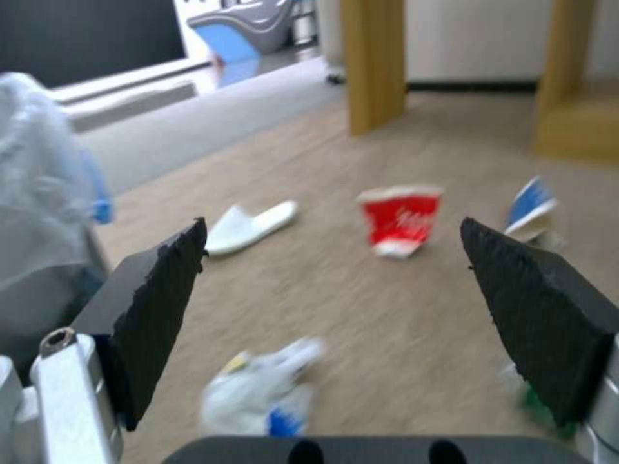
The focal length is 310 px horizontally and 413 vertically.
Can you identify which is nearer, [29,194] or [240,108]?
[29,194]

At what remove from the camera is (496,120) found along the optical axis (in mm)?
1167

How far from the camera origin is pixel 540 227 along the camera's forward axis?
579 mm

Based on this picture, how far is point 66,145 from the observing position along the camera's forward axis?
0.391 metres

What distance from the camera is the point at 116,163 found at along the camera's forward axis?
1.729m

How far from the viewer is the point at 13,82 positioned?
1.170ft

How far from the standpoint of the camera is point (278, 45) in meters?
5.945

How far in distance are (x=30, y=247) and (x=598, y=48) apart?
168.7 cm

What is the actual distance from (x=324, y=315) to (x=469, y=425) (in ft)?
0.851

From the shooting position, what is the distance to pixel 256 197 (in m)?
1.021

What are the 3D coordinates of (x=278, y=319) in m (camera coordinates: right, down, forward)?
(-0.060, 0.125, 0.576)

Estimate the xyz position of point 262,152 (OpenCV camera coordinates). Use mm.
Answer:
(-218, -260, 1402)

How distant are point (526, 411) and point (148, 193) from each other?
1.310m

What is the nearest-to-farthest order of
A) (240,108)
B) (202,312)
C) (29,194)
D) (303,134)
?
(29,194) < (202,312) < (303,134) < (240,108)

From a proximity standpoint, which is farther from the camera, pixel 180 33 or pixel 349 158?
pixel 180 33

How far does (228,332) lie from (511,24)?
1.507 m

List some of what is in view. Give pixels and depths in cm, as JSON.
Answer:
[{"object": "red cup", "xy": [400, 219], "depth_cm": 64.6}]

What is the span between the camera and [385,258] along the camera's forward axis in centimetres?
65.4
